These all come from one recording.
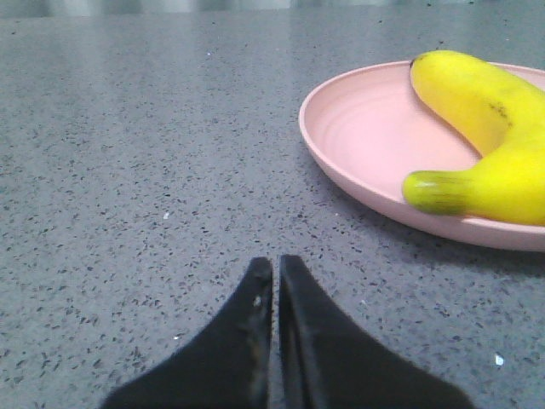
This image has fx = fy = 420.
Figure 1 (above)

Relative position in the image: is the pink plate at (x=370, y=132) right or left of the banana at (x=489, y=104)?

left

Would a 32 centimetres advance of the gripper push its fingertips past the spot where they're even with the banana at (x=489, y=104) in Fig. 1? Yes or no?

yes

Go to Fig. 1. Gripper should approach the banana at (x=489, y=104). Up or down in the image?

up

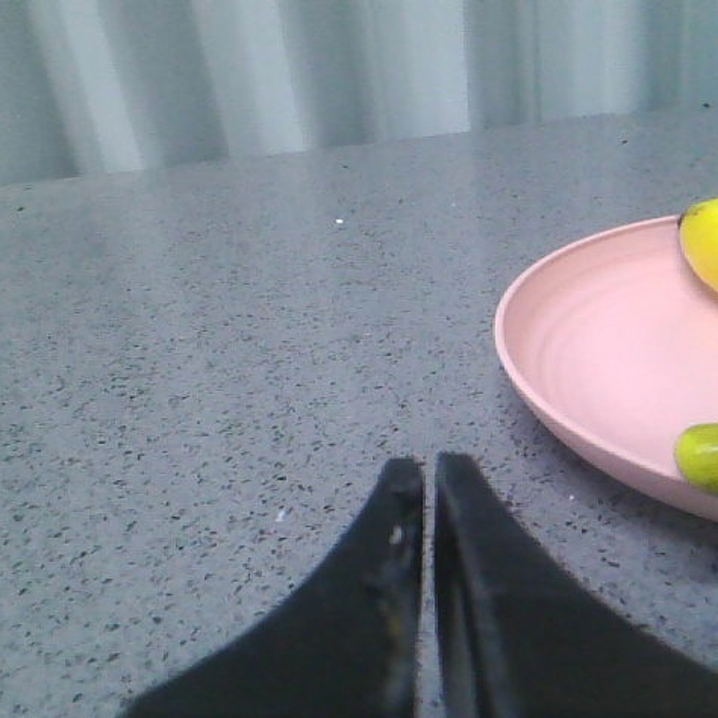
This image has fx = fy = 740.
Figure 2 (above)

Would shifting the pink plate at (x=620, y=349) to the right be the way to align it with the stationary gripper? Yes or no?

no

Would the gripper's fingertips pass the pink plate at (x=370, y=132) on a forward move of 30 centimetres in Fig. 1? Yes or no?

yes

